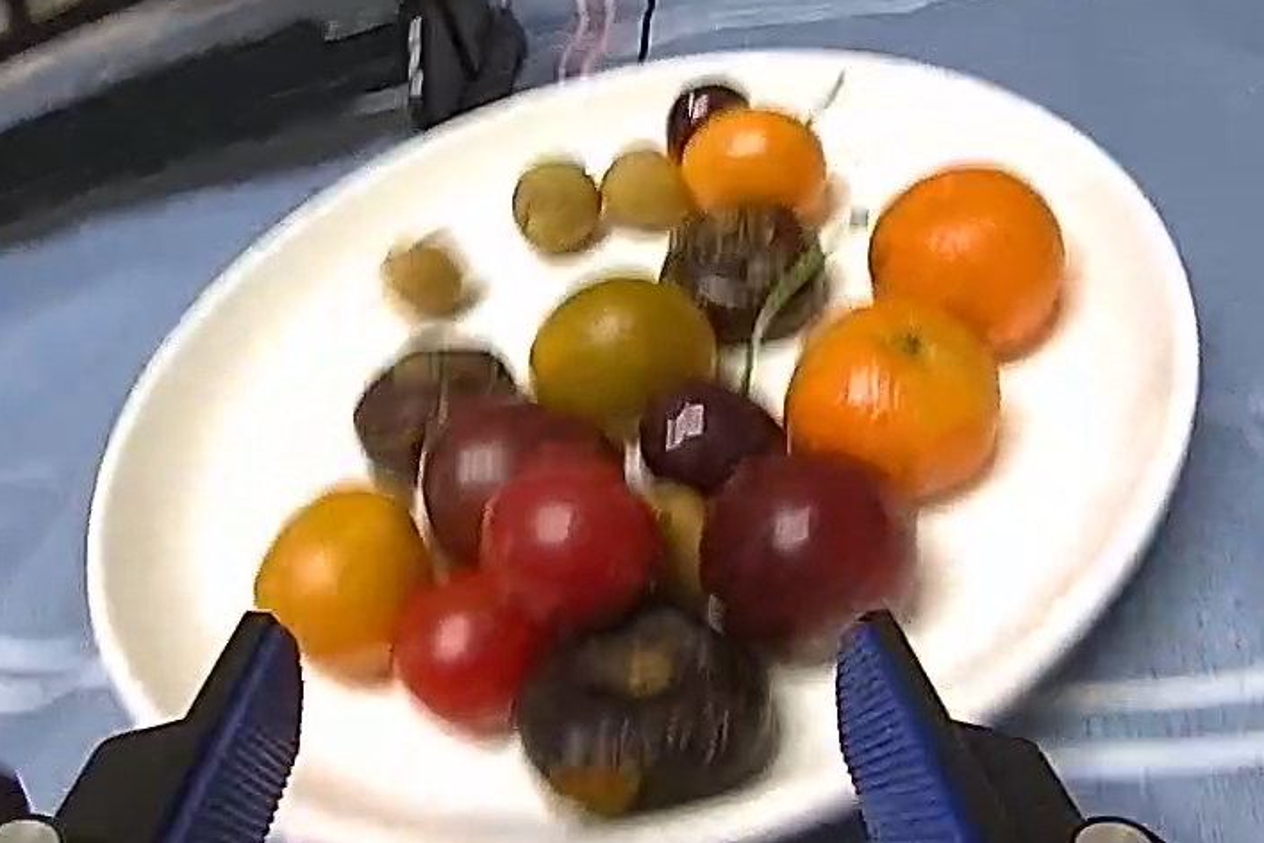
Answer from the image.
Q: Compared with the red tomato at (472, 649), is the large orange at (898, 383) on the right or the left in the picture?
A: Right
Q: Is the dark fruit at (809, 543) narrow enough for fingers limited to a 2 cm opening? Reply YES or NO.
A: NO
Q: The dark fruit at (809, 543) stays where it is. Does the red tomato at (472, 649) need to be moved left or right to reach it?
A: Right
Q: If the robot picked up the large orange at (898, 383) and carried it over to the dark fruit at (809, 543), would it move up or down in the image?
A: Down
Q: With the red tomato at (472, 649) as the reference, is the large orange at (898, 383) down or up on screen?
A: Up
